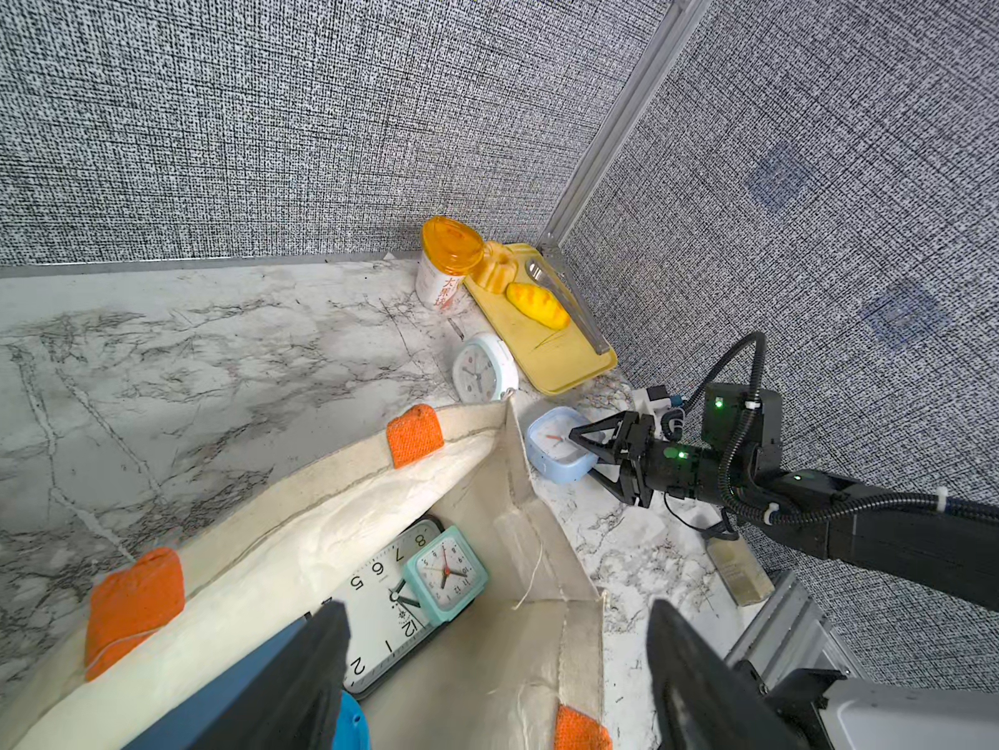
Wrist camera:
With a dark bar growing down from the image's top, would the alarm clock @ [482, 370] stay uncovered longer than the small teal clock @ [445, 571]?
no
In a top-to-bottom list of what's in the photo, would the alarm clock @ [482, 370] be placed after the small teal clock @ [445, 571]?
no
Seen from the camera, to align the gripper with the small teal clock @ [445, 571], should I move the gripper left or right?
left
